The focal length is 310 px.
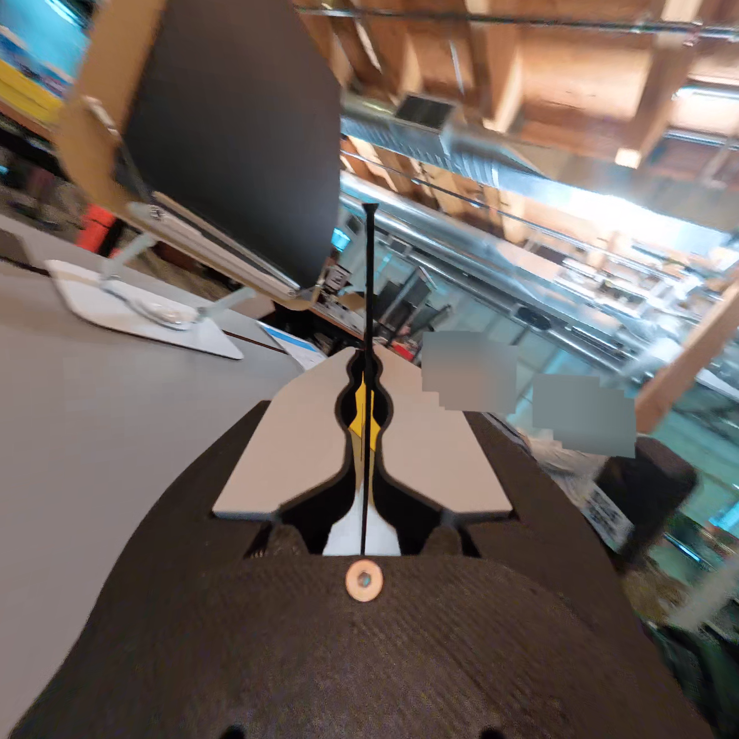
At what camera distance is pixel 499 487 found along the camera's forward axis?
0.069 meters

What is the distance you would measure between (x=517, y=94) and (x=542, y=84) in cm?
21.8

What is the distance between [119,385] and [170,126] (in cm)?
26.1

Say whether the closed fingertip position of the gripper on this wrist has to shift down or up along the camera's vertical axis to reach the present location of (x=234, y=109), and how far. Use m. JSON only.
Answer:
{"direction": "up", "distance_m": 0.299}

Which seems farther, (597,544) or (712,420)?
(712,420)

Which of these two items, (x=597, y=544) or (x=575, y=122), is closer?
(x=597, y=544)

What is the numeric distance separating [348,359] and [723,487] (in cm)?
709.4

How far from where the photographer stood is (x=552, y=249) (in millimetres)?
4773

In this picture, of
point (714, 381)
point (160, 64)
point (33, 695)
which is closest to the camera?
point (33, 695)

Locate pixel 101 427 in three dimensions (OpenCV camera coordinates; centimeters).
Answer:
(-19.9, 4.3, 23.0)

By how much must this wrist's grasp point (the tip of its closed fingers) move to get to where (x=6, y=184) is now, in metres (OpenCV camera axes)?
(-3.148, -1.591, 2.545)

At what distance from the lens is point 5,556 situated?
0.139 meters

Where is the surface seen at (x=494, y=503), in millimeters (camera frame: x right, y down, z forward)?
(26, 28, 65)

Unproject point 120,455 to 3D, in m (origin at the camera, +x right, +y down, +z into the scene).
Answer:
(-0.176, 0.061, 0.219)

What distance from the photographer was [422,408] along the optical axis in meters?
0.091

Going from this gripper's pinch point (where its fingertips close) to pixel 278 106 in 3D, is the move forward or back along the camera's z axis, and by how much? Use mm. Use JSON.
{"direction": "forward", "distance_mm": 283}

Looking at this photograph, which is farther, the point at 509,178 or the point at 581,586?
the point at 509,178

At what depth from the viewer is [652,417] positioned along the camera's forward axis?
237.2 cm

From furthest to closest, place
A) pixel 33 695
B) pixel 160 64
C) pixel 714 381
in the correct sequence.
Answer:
pixel 714 381 > pixel 160 64 > pixel 33 695

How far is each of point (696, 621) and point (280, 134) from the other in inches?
180.05

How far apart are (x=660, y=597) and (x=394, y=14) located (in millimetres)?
5839

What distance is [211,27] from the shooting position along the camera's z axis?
1.120ft

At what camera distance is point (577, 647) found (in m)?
0.043

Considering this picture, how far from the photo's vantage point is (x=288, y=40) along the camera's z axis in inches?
17.96

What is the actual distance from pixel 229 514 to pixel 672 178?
3.234m

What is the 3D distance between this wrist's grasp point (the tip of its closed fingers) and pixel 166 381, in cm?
28.8

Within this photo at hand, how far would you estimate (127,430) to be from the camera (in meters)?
0.242
